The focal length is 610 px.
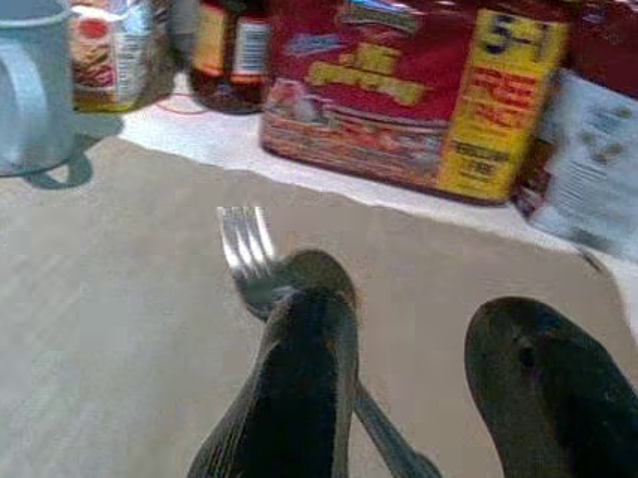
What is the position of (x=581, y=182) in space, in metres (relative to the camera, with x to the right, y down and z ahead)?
(0.159, -0.035, 0.358)

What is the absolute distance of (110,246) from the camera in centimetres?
29.1

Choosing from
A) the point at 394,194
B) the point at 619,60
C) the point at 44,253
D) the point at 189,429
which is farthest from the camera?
the point at 394,194

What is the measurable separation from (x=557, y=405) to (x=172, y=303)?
0.703 feet

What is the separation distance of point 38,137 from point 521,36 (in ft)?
0.867

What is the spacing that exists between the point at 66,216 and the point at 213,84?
18.5cm

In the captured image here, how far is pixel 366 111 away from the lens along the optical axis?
38.5 cm

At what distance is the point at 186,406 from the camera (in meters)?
0.214

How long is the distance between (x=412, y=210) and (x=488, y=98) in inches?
3.22

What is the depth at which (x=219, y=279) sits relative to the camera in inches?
11.10

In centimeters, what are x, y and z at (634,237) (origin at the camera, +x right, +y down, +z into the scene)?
(19.5, -0.1, 36.2)

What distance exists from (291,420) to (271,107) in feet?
1.164

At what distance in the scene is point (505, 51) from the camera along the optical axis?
353mm

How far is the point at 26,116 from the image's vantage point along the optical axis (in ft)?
0.945

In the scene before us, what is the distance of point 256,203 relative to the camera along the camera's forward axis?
351 millimetres

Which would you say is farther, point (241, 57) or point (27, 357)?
point (241, 57)

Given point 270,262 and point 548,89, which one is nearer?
point 270,262

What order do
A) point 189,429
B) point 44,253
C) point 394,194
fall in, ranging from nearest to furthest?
point 189,429 → point 44,253 → point 394,194

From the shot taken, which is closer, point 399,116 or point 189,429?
point 189,429

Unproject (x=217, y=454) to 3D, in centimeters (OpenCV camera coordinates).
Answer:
(-1.1, 2.3, 6.4)

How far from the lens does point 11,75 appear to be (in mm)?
301

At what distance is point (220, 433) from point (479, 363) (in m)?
0.047

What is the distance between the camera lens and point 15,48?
0.967 feet
